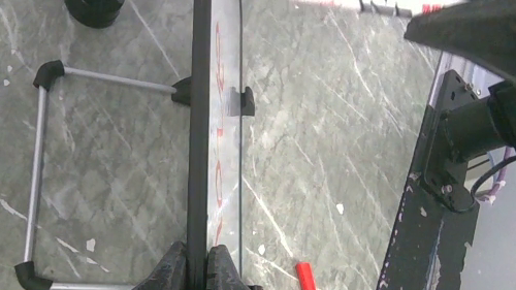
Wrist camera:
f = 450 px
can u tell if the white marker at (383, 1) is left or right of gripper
Right.

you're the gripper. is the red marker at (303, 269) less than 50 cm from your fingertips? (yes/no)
Yes.

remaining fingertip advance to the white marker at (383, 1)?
91 mm.

